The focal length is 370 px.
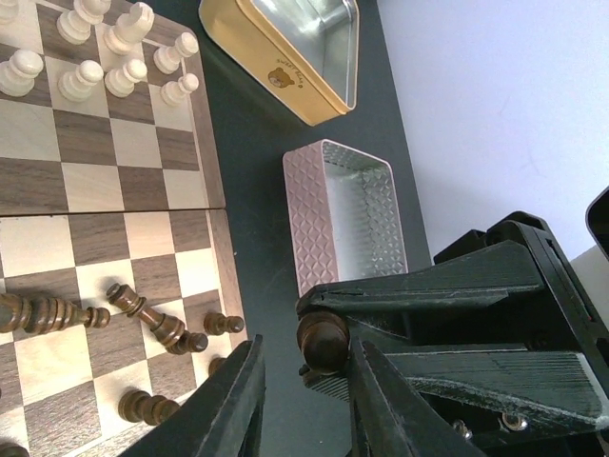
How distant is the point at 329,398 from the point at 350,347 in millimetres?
334

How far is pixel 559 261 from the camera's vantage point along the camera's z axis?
0.454ft

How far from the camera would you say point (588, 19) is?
59.6cm

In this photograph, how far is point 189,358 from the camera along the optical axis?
0.795 ft

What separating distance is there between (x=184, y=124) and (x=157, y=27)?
7.1 cm

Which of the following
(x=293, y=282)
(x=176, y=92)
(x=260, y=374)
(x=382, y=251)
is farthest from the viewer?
(x=382, y=251)

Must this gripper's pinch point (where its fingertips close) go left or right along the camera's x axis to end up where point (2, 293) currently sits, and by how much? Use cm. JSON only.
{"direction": "left", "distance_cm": 13.2}

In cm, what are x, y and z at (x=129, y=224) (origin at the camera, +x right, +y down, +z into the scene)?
(-10.6, -0.4, 22.3)

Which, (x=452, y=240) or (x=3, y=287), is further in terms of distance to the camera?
(x=452, y=240)

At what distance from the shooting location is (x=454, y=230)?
0.744 m

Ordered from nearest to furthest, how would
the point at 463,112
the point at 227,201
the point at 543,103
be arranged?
the point at 227,201, the point at 543,103, the point at 463,112

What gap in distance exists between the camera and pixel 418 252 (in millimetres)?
686

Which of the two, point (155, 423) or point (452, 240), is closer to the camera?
point (155, 423)

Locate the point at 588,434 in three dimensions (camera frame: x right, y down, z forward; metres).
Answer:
(0.089, 0.064, 0.116)

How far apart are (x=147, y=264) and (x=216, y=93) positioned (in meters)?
0.179

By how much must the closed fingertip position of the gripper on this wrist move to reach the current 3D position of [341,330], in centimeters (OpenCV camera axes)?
(0.9, -0.6, 0.7)

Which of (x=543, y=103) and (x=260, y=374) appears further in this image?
(x=543, y=103)

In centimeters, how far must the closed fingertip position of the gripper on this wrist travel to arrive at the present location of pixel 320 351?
0.4

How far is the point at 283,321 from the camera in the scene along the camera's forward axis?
35.7 cm

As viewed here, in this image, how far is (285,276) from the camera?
0.370m

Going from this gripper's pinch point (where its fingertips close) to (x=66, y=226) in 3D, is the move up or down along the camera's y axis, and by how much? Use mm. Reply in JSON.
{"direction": "up", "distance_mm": 36}

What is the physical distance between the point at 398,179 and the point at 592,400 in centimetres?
59.0

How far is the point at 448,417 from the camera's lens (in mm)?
129

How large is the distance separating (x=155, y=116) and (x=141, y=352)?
15.2 cm

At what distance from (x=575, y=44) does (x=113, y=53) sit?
705 millimetres

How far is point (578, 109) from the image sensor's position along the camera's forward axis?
0.613m

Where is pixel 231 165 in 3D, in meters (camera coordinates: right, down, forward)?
(-0.066, -0.059, 0.334)
